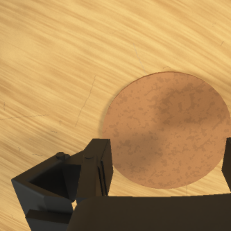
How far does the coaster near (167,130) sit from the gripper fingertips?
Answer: Close to 44 mm.
